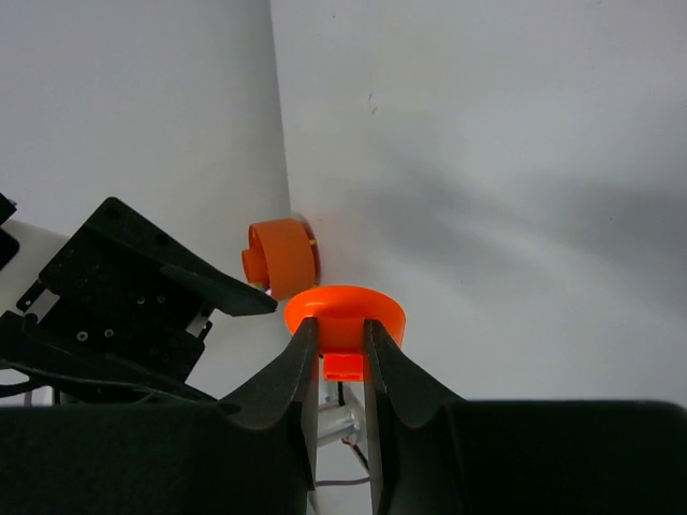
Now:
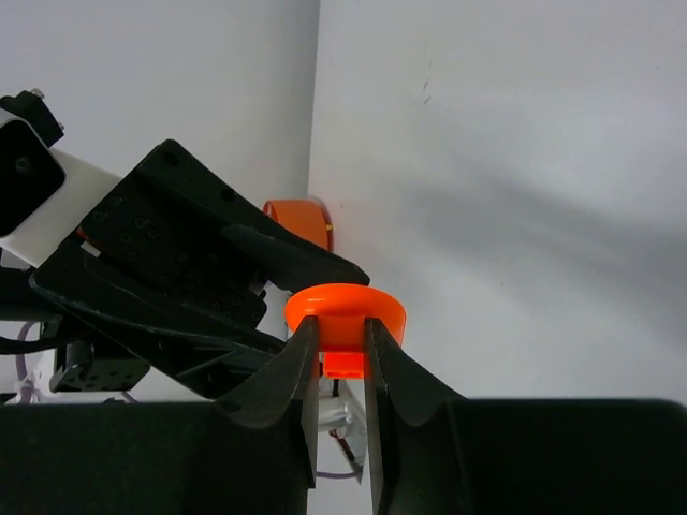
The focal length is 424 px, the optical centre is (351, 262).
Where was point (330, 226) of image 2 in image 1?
[313, 241]
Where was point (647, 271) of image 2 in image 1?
[580, 256]
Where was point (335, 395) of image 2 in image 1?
[341, 403]
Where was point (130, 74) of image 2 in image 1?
[103, 123]
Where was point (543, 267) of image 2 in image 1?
[494, 261]
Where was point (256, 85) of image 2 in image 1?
[225, 114]
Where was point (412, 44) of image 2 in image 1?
[354, 58]
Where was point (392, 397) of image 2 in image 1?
on the gripper
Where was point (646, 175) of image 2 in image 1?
[564, 163]
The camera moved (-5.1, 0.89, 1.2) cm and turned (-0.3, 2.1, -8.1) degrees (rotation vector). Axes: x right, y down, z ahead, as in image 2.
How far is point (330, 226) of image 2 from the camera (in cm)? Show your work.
Match in image 1: (313, 241)
Lens distortion: small
Corrected for the turn = (313, 241) rotated by (0.3, -2.1, 8.1) degrees = (301, 232)
Parallax in x = 301 − 330 = -29 px
Pixels from centre = 301 − 351 = -50 px
Depth = (focal length × move right − pixels from centre × move ahead) / parallax = (424 × (-5.1) − (-50) × 1.2) / (-29) = (-2162.4 − (-60)) / (-29) = -2102.4 / (-29) = 72.5 cm
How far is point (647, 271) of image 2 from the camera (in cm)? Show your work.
Match in image 1: (580, 256)
Lens distortion: small
Corrected for the turn = (580, 256) rotated by (0.3, -2.1, 8.1) degrees = (559, 285)
Parallax in x = 559 − 647 = -88 px
Pixels from centre = 559 − 351 = 208 px
Depth = (focal length × move right − pixels from centre × move ahead) / parallax = (424 × (-5.1) − 208 × 1.2) / (-88) = (-2162.4 − 249.6) / (-88) = -2412 / (-88) = 27.4 cm
